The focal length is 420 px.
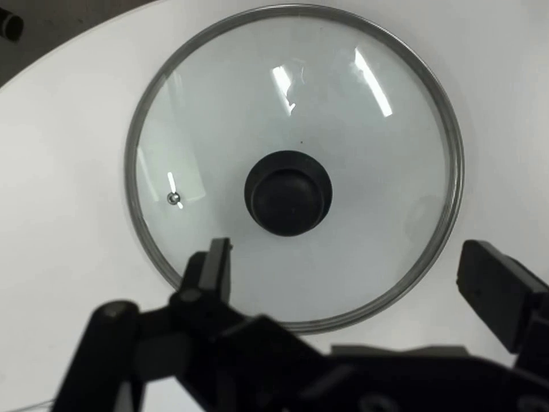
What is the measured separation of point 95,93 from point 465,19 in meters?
0.268

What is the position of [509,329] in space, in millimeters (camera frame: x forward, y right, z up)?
(132, 73, -38)

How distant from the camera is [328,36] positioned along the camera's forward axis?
29.0 centimetres

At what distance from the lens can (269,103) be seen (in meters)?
0.308

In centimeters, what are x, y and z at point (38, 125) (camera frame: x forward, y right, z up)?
(32.7, -18.7, 6.4)

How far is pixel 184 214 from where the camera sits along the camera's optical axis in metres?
0.335

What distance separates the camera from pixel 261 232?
334mm

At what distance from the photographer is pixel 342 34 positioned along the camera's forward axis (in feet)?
0.948

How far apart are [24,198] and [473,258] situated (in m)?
0.339

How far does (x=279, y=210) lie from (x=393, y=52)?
0.134 m

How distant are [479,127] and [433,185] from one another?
0.051 meters

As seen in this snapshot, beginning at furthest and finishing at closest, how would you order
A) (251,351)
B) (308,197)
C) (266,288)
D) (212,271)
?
(266,288) > (308,197) > (212,271) > (251,351)

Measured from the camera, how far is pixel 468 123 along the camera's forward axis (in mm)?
302

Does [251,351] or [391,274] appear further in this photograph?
[391,274]

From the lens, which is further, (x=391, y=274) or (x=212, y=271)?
(x=391, y=274)

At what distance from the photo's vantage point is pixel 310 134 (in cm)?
31.2

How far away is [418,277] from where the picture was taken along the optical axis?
32.3cm

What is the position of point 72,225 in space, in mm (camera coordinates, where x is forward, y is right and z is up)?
(347, -169, -17)

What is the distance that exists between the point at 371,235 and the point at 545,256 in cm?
13.2

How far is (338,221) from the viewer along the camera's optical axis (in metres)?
0.326

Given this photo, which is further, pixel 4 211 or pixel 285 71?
pixel 4 211

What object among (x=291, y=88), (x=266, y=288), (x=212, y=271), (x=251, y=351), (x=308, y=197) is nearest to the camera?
(x=251, y=351)

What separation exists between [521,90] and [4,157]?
39.3 cm
